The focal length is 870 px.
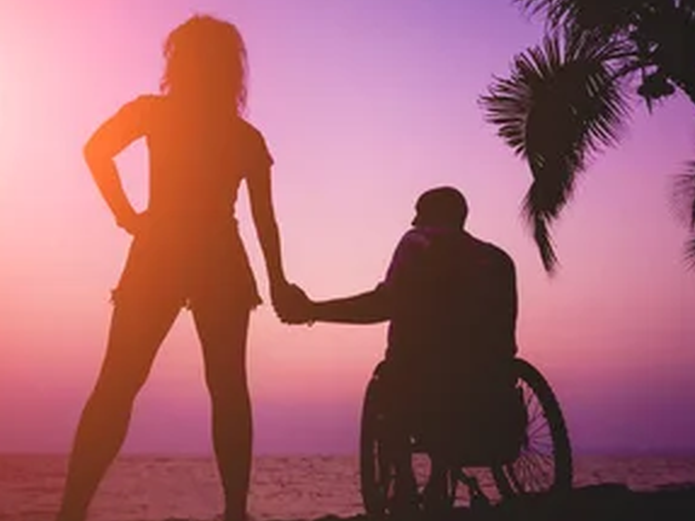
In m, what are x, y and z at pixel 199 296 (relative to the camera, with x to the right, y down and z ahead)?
(-0.70, 0.17, 4.09)

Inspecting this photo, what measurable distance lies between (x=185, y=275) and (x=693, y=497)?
113 inches

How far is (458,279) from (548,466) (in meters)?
1.19

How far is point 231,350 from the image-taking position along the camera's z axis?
412 centimetres

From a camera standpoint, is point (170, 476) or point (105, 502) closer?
point (105, 502)

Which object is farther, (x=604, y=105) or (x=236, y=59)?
(x=604, y=105)

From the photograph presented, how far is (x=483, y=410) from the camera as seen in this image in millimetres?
4207

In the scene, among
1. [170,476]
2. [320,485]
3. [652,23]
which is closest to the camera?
[652,23]

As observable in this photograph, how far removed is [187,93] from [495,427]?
221cm

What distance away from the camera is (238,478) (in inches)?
160

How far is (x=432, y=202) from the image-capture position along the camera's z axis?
14.7ft

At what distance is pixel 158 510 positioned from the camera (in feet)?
83.2

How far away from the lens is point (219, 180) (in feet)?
13.8

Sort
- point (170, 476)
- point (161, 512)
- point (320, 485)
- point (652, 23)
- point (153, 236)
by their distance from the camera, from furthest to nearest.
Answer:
point (170, 476) > point (320, 485) > point (161, 512) > point (652, 23) > point (153, 236)

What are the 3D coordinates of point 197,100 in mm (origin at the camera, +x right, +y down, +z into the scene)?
(-738, -787, 4255)

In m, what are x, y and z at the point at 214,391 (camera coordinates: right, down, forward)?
(-0.63, 0.61, 4.09)

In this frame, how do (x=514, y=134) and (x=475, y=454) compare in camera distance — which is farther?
(x=514, y=134)

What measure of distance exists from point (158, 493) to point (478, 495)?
3317cm

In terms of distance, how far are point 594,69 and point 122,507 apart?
21438 millimetres

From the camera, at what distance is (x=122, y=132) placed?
423cm

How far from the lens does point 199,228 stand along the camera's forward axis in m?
4.10

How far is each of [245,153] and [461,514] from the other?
78.6 inches

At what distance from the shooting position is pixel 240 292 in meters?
4.18
